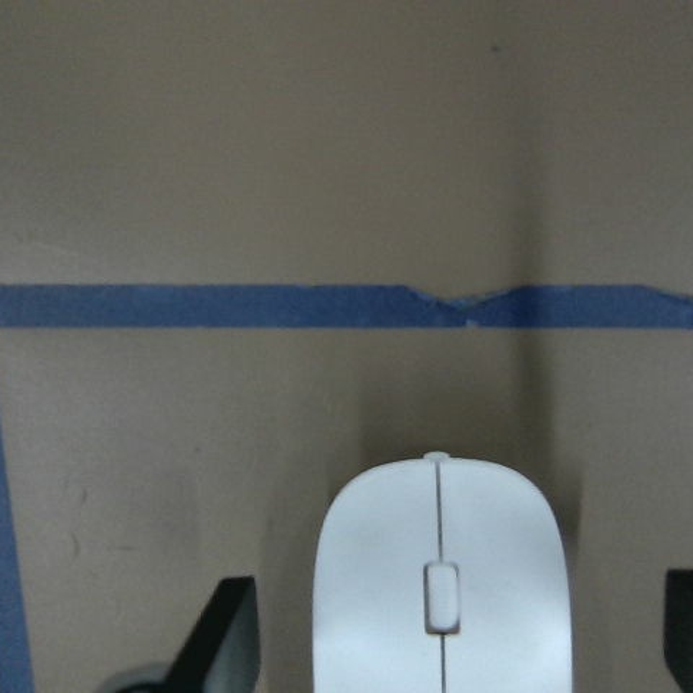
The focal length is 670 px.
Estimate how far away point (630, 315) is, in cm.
15.5
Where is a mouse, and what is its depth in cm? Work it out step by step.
Position in the image: (441, 595)
Edge pixels: (315, 572), (566, 572)
Span in the image = 566 - 315 = 251 px
True span ≈ 5.5 cm
Distance from the camera = focal length × true span / span in the image = 670 × 5.5 / 251 = 14.7 cm
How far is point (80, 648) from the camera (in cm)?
17.2
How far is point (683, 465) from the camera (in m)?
0.162
